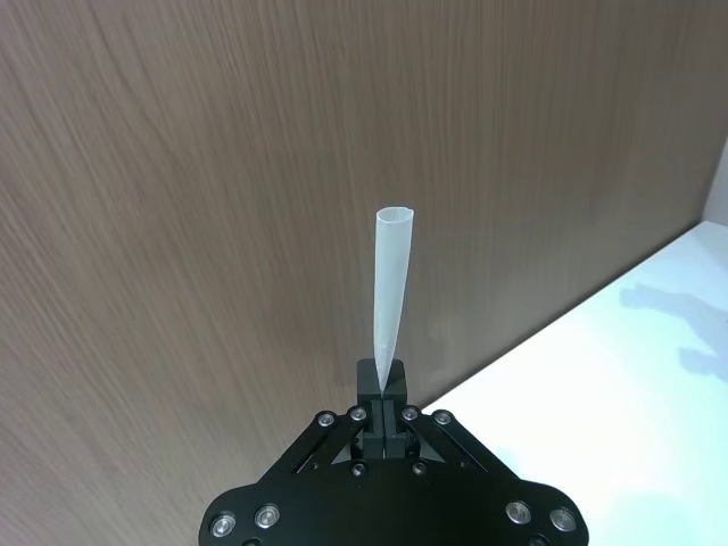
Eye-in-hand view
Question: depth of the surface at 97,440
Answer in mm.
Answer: 267

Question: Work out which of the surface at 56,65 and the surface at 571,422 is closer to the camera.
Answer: surface at 56,65

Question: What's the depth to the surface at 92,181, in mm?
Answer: 208

